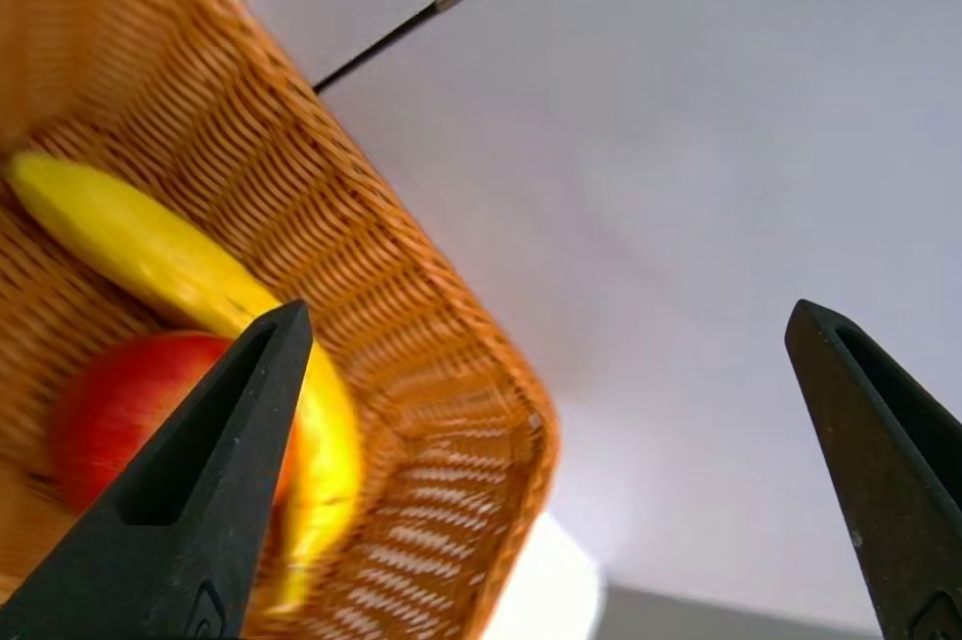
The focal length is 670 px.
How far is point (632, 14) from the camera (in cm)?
19.2
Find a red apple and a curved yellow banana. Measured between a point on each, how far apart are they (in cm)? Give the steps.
Red apple: at (122, 397), depth ≈ 24.5 cm
Curved yellow banana: at (122, 233), depth ≈ 25.4 cm
Difference across the image ≈ 6.3 cm
Depth difference = 25.4 − 24.5 = 0.9 cm
Distance = √(difference across the image² + depth difference²) = √(6.3² + 0.9²) = 6.4 cm
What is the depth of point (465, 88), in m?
0.233
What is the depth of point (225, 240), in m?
0.295
